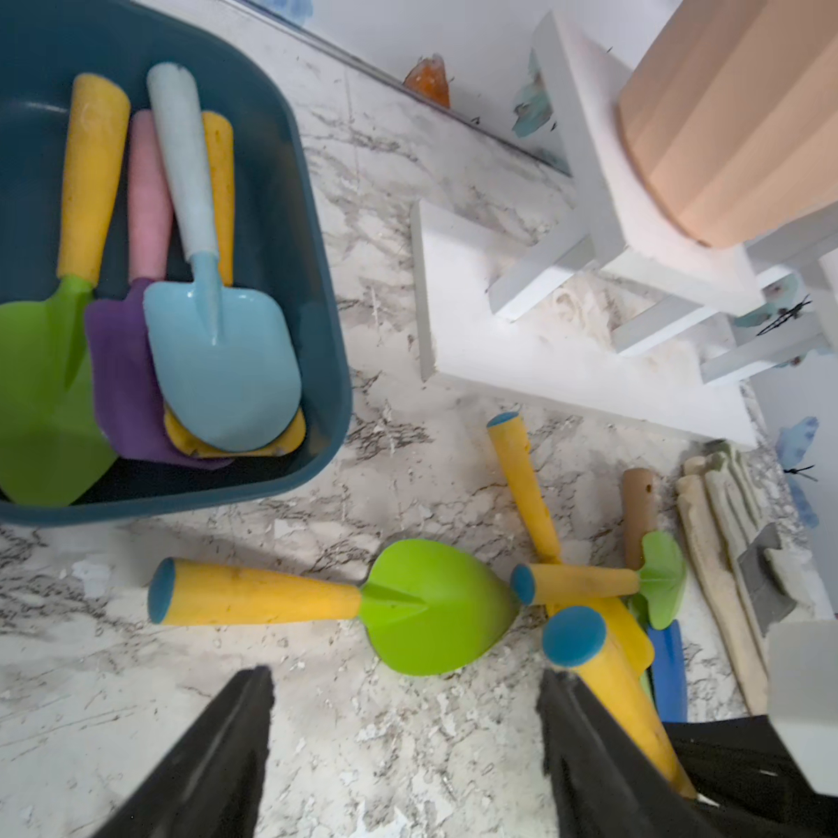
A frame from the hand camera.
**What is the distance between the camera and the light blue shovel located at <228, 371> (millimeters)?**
242 millimeters

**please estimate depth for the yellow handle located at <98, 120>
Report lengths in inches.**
9.3 inches

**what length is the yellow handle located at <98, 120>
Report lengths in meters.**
0.098 meters

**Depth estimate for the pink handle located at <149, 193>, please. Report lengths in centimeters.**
25.4 centimeters

